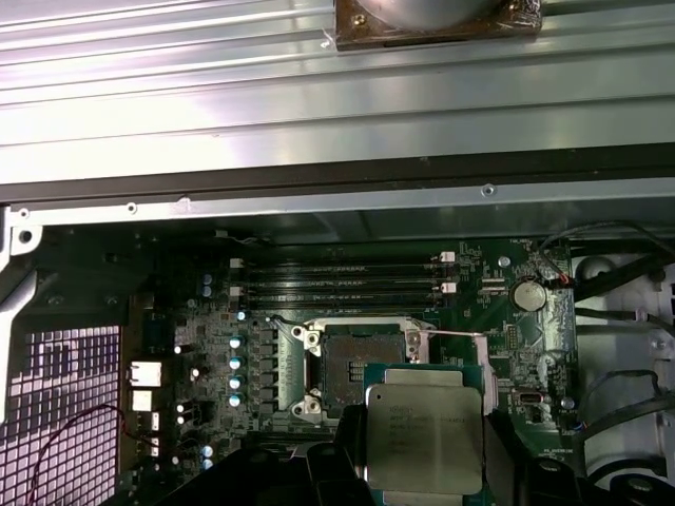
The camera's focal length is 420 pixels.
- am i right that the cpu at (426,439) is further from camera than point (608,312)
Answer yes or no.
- no
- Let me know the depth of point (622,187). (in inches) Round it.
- ~6 inches
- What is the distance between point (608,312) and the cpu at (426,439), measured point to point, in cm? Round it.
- ~22 centimetres
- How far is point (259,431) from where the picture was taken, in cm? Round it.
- ~30 centimetres
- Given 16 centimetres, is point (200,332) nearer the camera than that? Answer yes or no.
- no
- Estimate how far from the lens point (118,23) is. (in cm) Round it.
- ~38 centimetres
